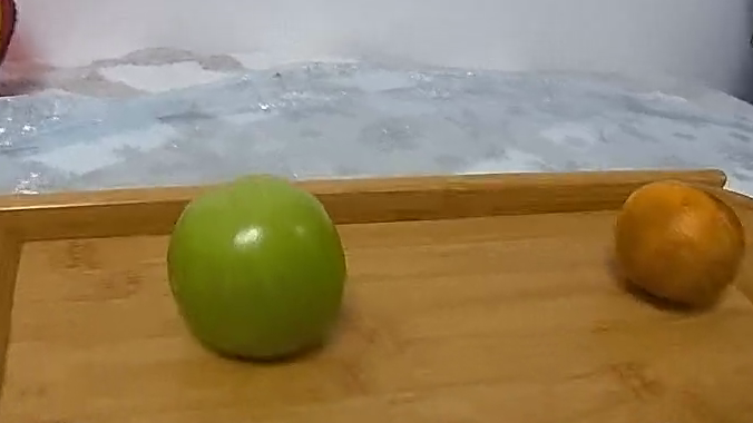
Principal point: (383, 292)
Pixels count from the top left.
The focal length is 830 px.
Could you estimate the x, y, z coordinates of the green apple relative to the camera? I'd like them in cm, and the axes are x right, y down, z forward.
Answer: -3.6, 0.9, 25.5
